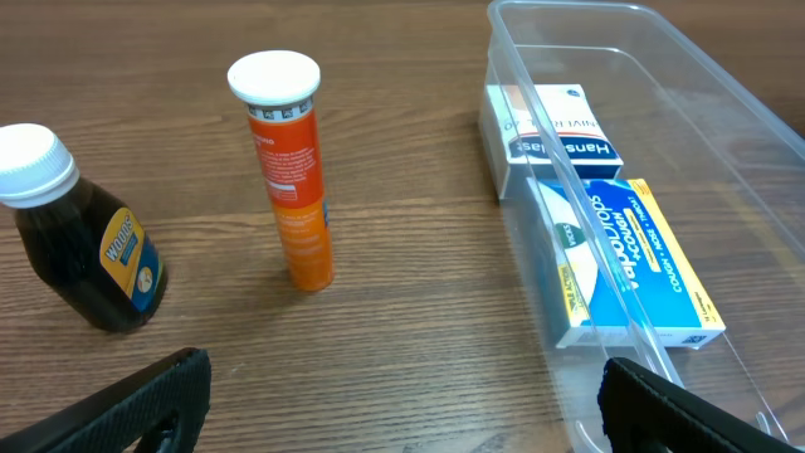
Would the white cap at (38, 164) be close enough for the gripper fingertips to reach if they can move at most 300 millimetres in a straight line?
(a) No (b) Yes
b

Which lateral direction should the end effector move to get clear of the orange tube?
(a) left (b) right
b

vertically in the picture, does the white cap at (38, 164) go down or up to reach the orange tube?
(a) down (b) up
b

